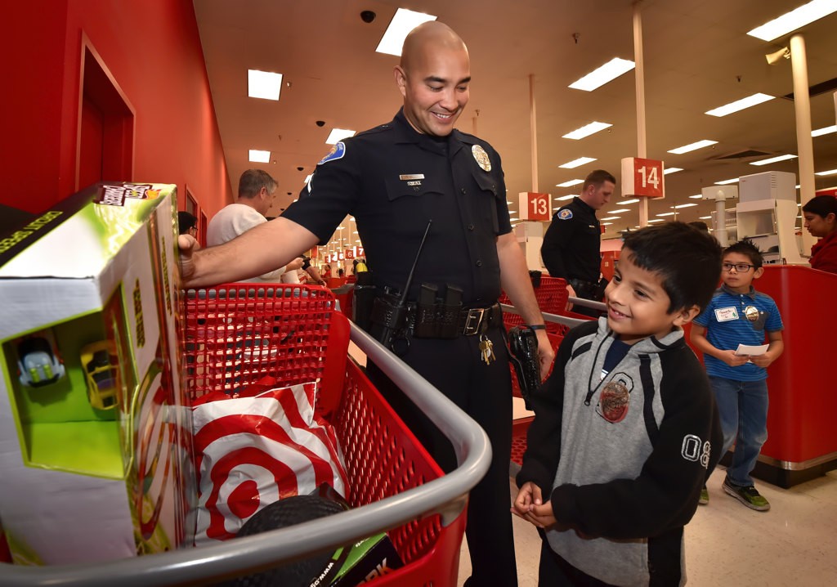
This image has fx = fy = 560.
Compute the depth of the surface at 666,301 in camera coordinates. Around 1.19 meters.
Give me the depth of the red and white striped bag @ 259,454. I'd estimate 1.07 meters.
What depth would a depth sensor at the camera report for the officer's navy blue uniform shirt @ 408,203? Roughly 1.51 meters from the viewpoint.
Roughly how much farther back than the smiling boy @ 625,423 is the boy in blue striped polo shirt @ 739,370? 1.16 meters.
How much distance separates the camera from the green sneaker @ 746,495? Looks like 2.30 meters.
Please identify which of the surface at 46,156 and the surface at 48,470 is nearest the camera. I'd say the surface at 48,470.
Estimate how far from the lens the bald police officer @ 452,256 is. Roughly 1.50 meters from the viewpoint.
